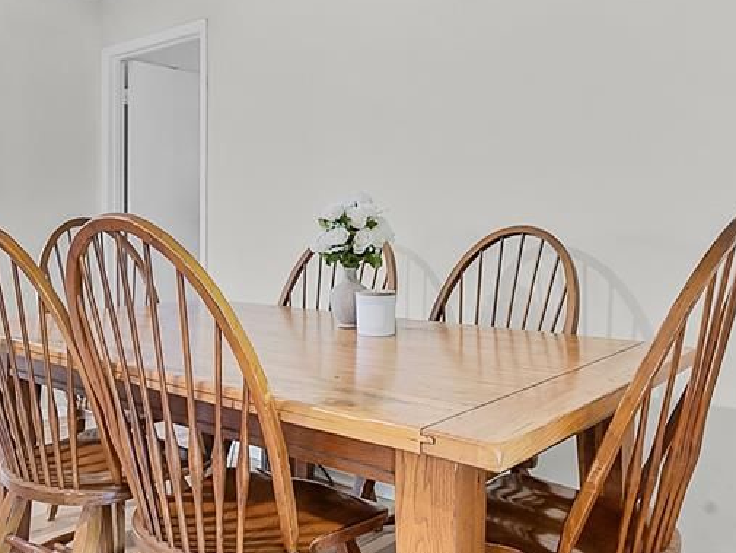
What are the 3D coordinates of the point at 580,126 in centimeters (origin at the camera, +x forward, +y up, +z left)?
(261, 50, -69)

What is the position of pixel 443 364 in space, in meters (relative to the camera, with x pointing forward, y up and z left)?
(1.70, -0.18, -0.16)

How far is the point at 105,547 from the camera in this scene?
95.8 inches

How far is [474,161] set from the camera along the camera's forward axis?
2871mm

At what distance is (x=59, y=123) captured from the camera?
13.8ft

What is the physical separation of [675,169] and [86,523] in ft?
6.29

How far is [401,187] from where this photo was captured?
122 inches

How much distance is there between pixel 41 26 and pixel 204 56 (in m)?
1.09

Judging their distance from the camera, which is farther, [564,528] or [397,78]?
[397,78]

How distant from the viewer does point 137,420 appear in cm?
147

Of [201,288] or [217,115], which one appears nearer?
[201,288]

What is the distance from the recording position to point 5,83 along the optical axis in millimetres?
3944

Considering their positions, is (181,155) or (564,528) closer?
(564,528)

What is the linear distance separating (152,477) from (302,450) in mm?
289

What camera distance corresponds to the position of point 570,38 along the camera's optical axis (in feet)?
8.60

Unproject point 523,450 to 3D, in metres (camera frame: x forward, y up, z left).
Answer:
(1.16, -0.24, -0.22)

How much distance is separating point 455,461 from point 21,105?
3.69 metres

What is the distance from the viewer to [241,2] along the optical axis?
3.63 metres

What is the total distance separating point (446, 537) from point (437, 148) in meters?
1.92

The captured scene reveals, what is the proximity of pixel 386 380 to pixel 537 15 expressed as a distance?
1.69m

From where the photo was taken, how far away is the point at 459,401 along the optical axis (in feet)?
4.41

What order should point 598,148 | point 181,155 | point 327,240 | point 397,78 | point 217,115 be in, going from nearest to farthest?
point 327,240
point 598,148
point 397,78
point 217,115
point 181,155

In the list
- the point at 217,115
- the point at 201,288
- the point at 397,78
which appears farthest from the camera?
the point at 217,115
